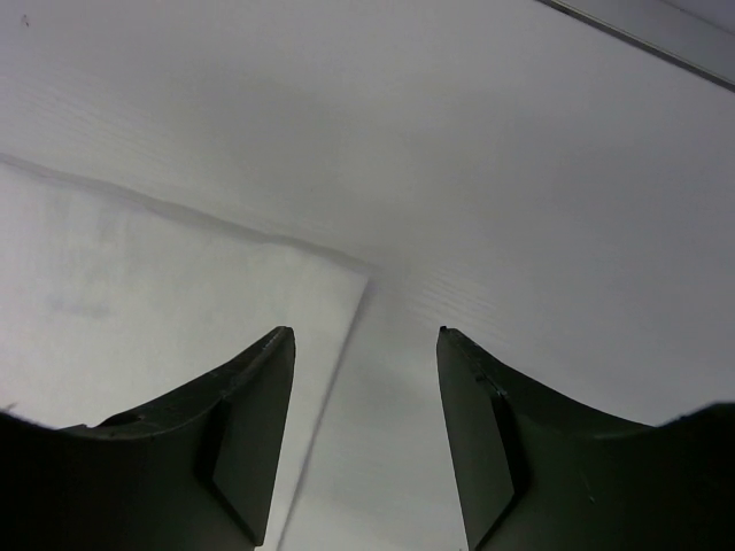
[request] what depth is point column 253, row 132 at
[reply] 7.5 in
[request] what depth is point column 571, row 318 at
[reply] 8.0 in
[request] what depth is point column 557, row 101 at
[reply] 7.7 in
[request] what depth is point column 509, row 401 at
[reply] 3.3 in
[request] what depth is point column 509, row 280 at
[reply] 7.9 in
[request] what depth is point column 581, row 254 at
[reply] 8.0 in
